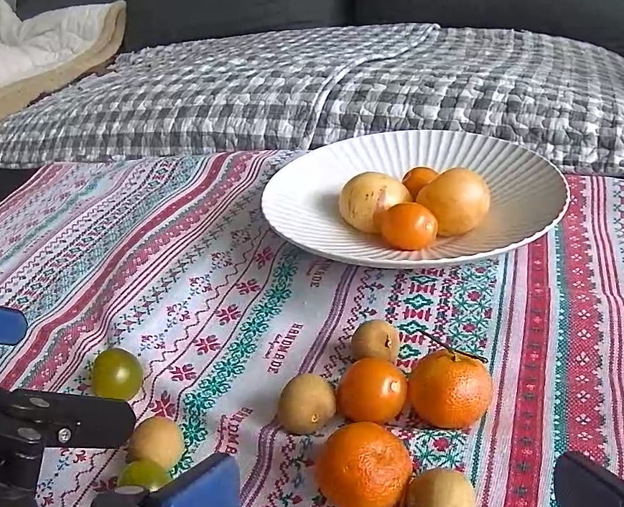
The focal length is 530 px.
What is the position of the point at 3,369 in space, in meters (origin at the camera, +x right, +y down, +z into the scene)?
(-0.211, 0.068, 0.312)

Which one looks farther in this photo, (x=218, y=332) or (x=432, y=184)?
(x=432, y=184)

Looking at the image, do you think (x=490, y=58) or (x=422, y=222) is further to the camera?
(x=490, y=58)

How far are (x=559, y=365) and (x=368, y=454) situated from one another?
4.84 inches

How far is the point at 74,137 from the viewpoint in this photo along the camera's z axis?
0.67 m

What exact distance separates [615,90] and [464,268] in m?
0.37

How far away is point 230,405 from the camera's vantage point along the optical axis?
0.26 metres

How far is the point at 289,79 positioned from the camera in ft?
1.86

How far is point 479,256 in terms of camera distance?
27.3cm

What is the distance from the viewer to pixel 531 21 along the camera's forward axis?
0.80 m

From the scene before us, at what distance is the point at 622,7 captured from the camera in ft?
2.37

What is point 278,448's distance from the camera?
0.23 m

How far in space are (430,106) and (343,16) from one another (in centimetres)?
61.3

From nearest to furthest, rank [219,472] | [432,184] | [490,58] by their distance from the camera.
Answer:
[219,472]
[432,184]
[490,58]

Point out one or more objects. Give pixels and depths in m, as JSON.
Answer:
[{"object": "orange tomato", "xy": [373, 391], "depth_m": 0.225}, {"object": "stemmed mandarin", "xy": [449, 387], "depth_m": 0.217}, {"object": "ribbed white plate", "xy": [301, 206], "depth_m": 0.381}, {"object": "tan fruit", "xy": [441, 498], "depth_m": 0.177}, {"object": "checked quilt", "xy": [286, 98], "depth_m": 0.539}]

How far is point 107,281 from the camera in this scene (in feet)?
1.25

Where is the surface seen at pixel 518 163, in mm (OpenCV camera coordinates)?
(155, -73, 386)

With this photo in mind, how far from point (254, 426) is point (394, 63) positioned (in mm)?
499
